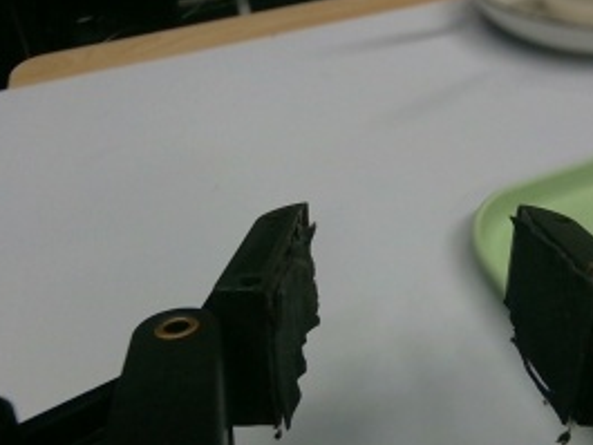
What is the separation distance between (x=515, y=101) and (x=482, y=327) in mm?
168

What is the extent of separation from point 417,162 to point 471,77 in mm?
98

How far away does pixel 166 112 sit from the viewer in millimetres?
320

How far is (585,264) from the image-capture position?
7.3 cm

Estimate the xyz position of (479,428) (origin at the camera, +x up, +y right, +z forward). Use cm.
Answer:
(-7.0, 6.2, 15.6)

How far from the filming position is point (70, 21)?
1.818 metres

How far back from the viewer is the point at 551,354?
0.080m

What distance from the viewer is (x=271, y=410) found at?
8.1 centimetres

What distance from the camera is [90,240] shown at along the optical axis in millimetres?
247

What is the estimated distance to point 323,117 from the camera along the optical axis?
0.297 metres

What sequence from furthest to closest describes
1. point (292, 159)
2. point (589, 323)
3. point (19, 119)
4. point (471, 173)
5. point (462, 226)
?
point (19, 119)
point (292, 159)
point (471, 173)
point (462, 226)
point (589, 323)

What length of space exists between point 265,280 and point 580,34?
302 millimetres

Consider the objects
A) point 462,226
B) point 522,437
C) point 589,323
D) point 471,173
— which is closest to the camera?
point 589,323

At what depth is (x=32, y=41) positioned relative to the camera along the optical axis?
1.361 metres

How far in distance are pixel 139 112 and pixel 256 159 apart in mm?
96

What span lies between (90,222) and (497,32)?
1.002 feet

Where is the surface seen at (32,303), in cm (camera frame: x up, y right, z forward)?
(-3.5, -11.1, 22.4)

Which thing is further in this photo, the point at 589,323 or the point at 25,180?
the point at 25,180

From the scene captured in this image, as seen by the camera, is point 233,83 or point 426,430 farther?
point 233,83

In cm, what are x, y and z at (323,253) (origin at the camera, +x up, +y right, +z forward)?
(-1.4, 1.3, 22.1)

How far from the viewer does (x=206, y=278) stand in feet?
0.722

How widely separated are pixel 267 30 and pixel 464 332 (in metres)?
0.341
